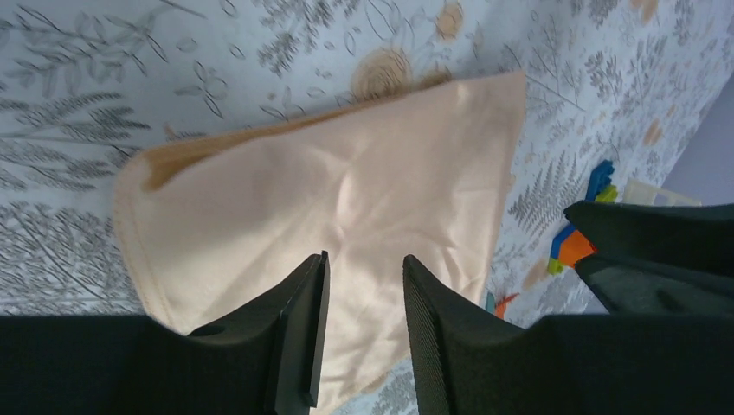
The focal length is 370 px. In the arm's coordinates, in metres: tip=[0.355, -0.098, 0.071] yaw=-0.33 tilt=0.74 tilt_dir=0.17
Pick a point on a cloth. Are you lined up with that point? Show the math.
Cloth: pixel (346, 190)
Spot straight below the gripper: (301, 208)
Offset right in the image ≈ 0.028 m
Offset up in the image ≈ 0.000 m
Image right, in the arm's axes = (cos(yaw), sin(yaw)) = (cos(-0.33), sin(-0.33)) = (0.946, -0.324)
Image up, in the arm's axes = (-sin(yaw), cos(yaw)) = (0.324, 0.946)
Move = offset right × image right + offset up × image up = 0.028 × (0.946, -0.324) + 0.000 × (0.324, 0.946) = (0.026, -0.009) m
Target = tip + move = (0.355, -0.098) + (0.026, -0.009) = (0.381, -0.107) m
Length of the move = √(0.026² + (-0.009)²) = 0.028 m
Lined up (within 0.02 m)? 0.028 ≥ 0.02, so no
